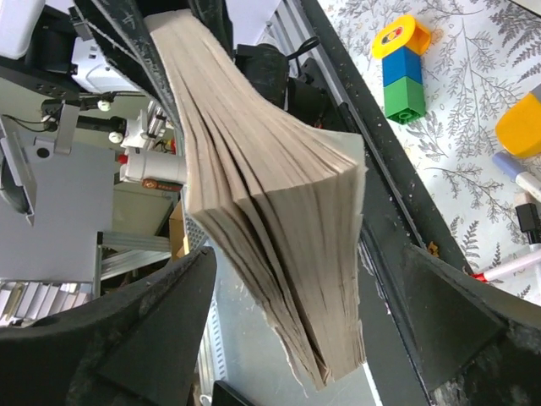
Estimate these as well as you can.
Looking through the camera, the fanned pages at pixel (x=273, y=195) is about 9cm away.
